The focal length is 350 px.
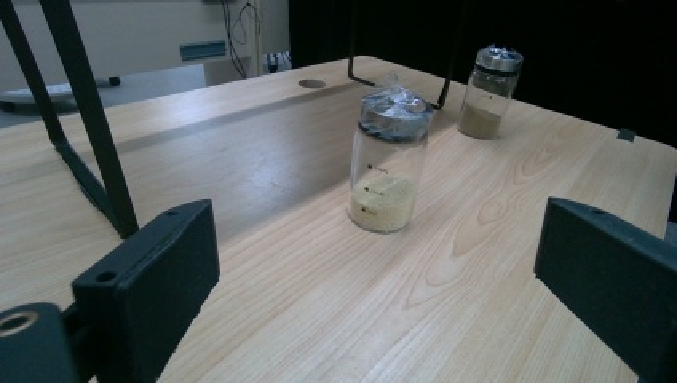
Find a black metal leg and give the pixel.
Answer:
(91, 120)

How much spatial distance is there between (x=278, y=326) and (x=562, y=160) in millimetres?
457

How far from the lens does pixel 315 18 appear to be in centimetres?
153.9

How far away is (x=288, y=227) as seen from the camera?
324mm

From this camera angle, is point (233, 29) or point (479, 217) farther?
point (233, 29)

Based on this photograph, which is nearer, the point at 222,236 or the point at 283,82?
the point at 222,236

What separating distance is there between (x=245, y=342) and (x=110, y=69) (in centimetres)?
156.4

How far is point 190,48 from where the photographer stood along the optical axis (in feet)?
5.120

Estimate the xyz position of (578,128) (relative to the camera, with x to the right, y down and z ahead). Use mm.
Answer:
(413, -111, 594)

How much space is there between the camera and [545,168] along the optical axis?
46.5cm

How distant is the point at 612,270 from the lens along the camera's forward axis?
74mm

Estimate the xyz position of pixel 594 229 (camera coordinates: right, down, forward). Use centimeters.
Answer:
(5.8, 0.8, 7.8)

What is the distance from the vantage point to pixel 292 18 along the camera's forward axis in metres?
1.606

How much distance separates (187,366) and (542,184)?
0.422 metres

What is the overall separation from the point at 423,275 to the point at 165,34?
160.4cm

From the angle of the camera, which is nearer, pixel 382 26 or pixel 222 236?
pixel 222 236

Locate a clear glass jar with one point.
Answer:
(387, 165)

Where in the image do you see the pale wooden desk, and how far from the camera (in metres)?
[264,182], 0.388 metres

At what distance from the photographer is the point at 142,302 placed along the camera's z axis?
0.207 ft

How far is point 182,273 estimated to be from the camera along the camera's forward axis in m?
0.076
